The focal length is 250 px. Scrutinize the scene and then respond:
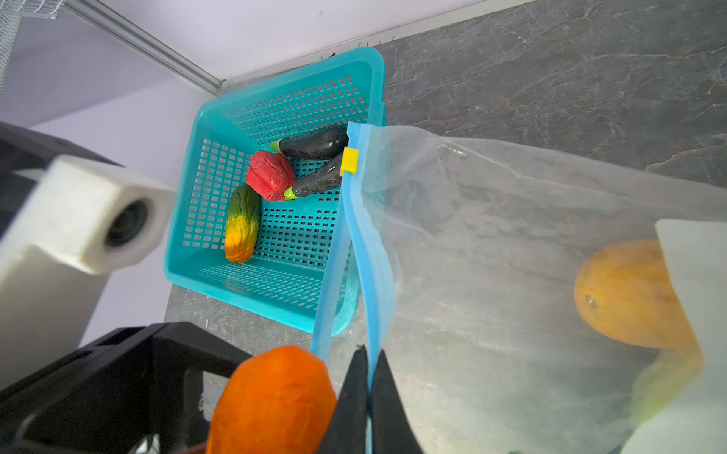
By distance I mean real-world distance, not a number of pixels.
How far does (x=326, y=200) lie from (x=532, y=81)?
11.24 inches

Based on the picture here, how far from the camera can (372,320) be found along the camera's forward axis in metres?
0.083

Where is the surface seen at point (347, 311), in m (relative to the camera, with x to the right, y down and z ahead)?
(-0.016, 0.072, 0.212)

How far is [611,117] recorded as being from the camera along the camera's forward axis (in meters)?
0.231

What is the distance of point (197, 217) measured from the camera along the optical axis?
16.58 inches

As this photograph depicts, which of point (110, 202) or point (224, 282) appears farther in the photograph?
point (224, 282)

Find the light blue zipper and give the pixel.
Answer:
(372,255)

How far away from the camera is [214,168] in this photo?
0.440 meters

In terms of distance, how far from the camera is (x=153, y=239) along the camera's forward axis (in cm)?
10.2

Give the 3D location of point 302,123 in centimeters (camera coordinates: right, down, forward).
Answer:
(-9.7, -13.3, 37.8)

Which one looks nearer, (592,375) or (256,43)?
(592,375)

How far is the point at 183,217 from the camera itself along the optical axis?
405 mm

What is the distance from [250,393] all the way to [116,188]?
7.5 centimetres

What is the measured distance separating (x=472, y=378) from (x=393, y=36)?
43.0cm

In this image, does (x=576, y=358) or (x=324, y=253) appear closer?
(x=576, y=358)

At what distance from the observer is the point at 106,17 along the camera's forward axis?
480 millimetres

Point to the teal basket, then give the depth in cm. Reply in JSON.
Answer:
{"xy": [197, 188], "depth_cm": 42.1}

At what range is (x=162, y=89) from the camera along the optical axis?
1.892 feet

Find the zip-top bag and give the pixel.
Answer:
[491, 236]

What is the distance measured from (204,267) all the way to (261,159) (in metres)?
0.186
